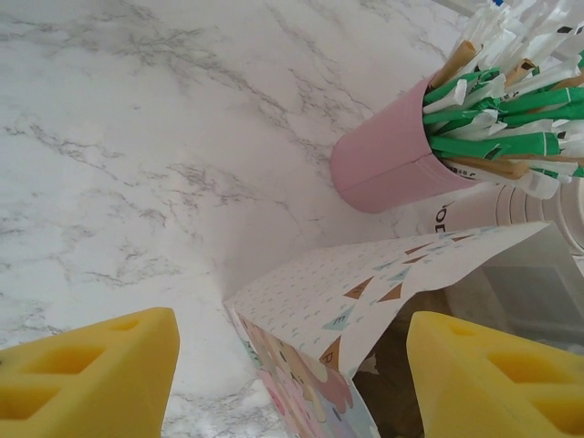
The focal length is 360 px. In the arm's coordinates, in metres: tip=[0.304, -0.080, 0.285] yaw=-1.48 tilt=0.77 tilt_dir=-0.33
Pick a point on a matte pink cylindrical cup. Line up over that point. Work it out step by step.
Matte pink cylindrical cup: at (386, 168)
Going straight down, the gripper lands at: (190, 293)
Gap right in the image ≈ 0.158 m
Gap up in the image ≈ 0.117 m
Image right, in the arm's axes = (cos(yaw), sin(yaw)) = (cos(-1.48), sin(-1.48)) = (0.091, -0.996)
Image up, in the arm's axes = (-sin(yaw), cos(yaw)) = (0.996, 0.091)
Move = gap right × image right + gap up × image up = 0.158 × (0.091, -0.996) + 0.117 × (0.996, 0.091) = (0.131, -0.147) m
New position = tip + move = (0.304, -0.080) + (0.131, -0.147) = (0.435, -0.227) m
Distance to move = √(0.131² + (-0.147)²) = 0.197 m
Lined up before moving (within 0.02 m)? 0.197 ≥ 0.02, so no
